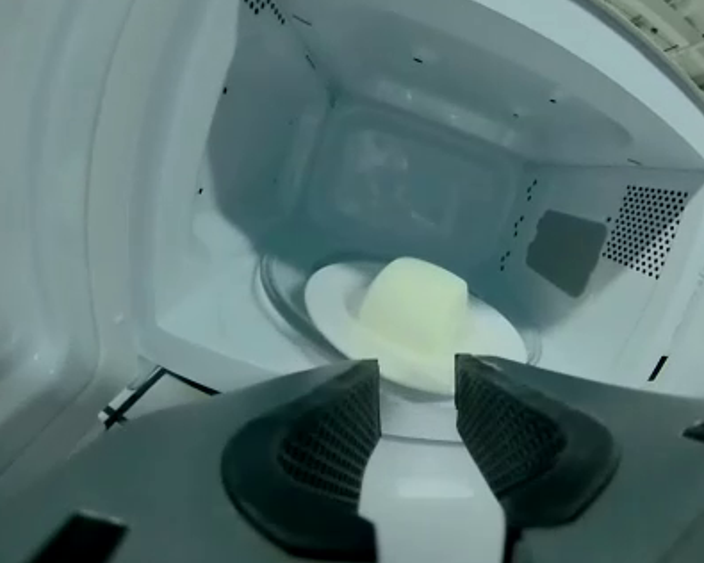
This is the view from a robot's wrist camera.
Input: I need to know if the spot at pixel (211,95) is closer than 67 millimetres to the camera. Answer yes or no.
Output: no
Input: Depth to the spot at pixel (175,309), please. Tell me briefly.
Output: Estimated at 139 millimetres.
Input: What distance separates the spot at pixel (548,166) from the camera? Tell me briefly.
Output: Depth: 250 millimetres.
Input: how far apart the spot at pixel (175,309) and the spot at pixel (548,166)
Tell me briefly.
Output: Straight line: 379 millimetres.
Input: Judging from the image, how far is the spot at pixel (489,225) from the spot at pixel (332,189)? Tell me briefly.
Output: They're about 220 millimetres apart.
